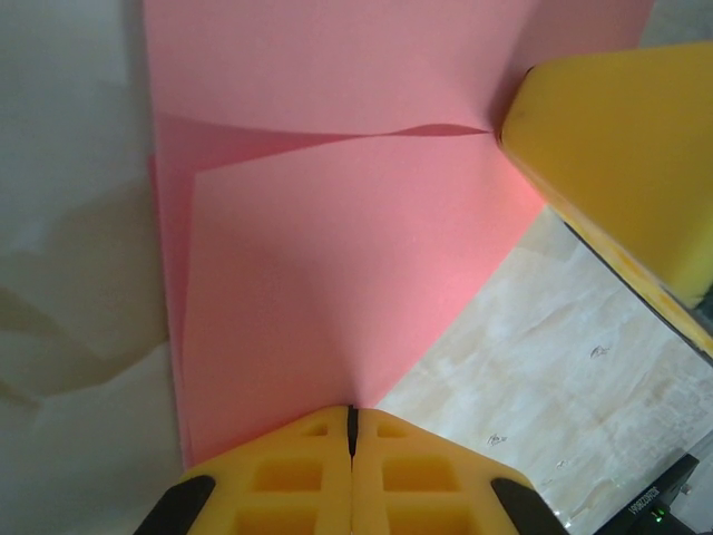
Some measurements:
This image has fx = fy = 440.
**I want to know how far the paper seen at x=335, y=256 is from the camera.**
0.073 metres

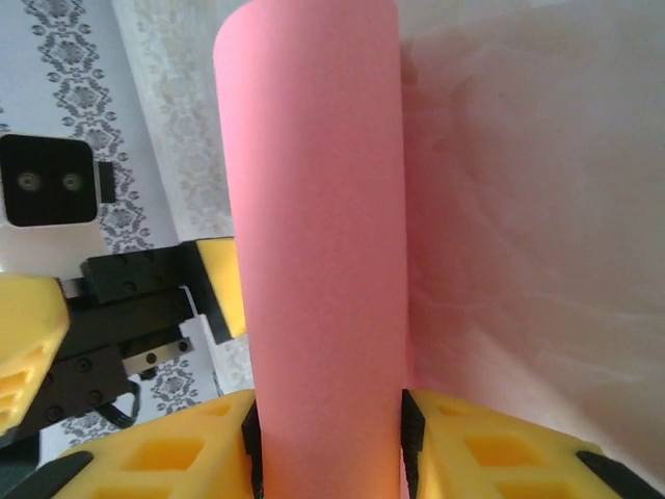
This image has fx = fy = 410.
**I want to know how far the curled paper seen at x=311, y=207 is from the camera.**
0.072 metres

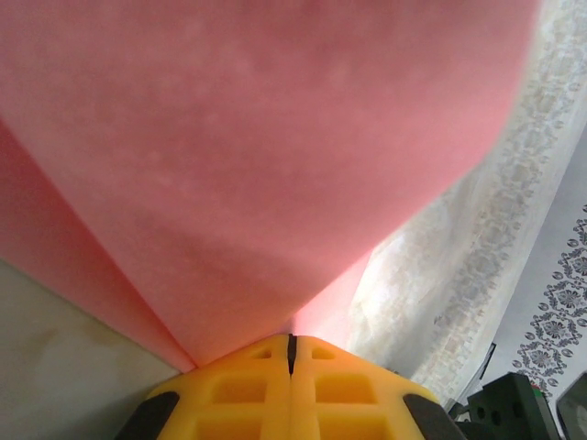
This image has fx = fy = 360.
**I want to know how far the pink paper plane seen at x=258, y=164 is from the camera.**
0.069 metres

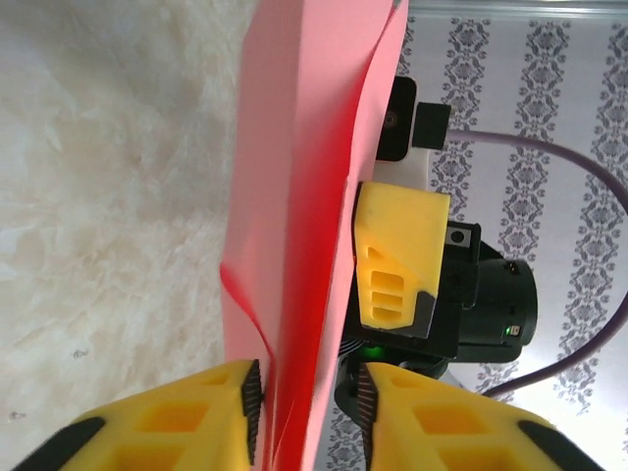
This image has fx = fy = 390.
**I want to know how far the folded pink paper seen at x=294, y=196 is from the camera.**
0.093 metres

